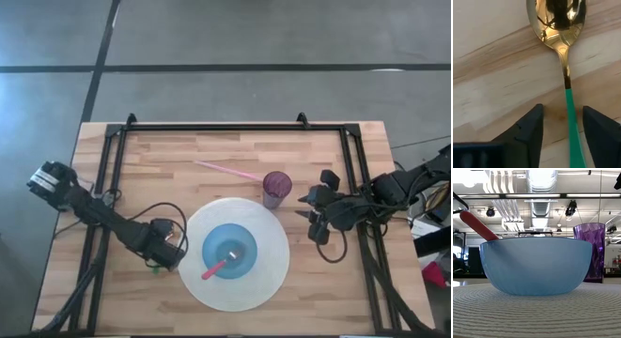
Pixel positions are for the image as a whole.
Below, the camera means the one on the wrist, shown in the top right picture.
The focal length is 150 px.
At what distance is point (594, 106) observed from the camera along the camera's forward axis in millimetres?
100

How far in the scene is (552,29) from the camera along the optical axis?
0.087 metres

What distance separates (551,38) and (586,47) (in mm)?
22

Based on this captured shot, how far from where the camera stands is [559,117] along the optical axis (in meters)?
0.104

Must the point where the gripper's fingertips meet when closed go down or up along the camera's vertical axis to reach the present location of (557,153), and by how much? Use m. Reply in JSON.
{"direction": "down", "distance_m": 0.032}

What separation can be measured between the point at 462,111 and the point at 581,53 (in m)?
0.089

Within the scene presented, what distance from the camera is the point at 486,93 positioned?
104 millimetres

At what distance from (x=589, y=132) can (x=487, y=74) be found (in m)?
0.073

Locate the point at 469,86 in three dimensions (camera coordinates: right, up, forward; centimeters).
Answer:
(-4.4, -0.2, 10.4)

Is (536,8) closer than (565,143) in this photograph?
Yes

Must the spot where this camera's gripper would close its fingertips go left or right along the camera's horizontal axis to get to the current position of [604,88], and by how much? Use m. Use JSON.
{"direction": "right", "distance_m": 0.025}

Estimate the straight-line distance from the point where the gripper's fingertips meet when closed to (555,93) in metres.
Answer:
0.018

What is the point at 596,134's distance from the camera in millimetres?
78

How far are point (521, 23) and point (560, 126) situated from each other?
0.072 meters

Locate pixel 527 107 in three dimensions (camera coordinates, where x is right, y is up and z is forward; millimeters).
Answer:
(-6, -16, 104)

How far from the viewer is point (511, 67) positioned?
9.8 centimetres

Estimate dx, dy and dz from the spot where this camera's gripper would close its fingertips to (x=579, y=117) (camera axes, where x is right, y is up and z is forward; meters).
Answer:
(0.010, -0.003, -0.005)

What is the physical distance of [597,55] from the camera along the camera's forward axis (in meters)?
0.091

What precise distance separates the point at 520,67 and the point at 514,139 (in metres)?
0.050

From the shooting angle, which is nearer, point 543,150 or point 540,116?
point 540,116

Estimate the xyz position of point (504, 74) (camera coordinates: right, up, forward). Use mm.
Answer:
(-21, 6, 100)

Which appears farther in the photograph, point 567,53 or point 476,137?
point 476,137

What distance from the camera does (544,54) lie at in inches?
3.71

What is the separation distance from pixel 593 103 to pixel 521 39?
2.45 inches

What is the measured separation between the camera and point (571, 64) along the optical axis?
94 millimetres
